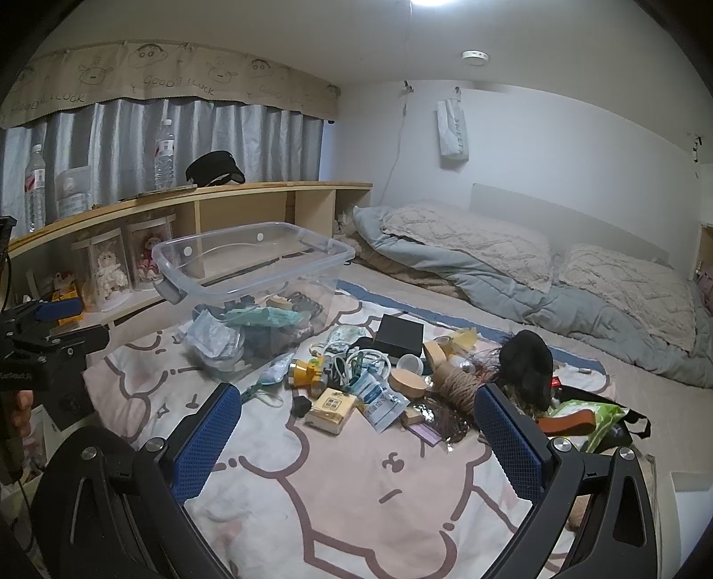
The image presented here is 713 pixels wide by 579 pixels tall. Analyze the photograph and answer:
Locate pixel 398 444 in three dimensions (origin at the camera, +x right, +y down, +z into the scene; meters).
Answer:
(0.058, 0.202, 0.362)

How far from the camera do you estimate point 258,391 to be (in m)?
0.428

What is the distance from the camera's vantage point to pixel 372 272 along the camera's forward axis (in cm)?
107.1

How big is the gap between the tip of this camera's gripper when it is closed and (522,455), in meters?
0.082

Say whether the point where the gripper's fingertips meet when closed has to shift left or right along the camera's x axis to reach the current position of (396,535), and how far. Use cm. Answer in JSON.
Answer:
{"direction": "right", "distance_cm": 4.1}

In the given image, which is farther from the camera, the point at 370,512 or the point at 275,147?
the point at 275,147

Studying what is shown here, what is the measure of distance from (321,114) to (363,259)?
95.0cm

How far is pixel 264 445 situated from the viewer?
0.331 metres

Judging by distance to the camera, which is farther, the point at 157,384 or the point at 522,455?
the point at 157,384

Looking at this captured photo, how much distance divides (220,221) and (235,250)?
53.7 cm

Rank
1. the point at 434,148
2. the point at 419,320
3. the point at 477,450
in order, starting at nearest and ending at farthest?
the point at 477,450 < the point at 419,320 < the point at 434,148

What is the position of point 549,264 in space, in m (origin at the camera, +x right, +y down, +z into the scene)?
(0.661, -0.145, 0.782)

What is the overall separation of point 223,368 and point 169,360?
0.124 metres

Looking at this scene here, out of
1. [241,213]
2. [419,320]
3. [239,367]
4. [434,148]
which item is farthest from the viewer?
[434,148]

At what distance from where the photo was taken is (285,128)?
45.07 inches

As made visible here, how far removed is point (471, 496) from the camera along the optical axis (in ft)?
0.893

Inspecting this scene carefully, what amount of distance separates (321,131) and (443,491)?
1704 mm

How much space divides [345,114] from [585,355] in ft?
5.493

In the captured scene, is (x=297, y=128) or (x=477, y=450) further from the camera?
(x=297, y=128)

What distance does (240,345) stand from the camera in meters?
0.464

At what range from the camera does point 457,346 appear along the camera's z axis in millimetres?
533

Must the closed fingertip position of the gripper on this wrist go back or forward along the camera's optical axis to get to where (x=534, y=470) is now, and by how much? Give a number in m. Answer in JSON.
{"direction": "back", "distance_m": 0.072}

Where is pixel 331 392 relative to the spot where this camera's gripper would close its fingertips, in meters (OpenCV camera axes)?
(-0.045, 0.102, 0.297)

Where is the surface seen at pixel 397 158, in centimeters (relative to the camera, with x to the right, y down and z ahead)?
(20.5, -79.4, 132.1)

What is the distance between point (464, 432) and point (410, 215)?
86.3 centimetres

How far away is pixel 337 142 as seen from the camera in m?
1.458

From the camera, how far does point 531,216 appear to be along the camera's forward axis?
3.496ft
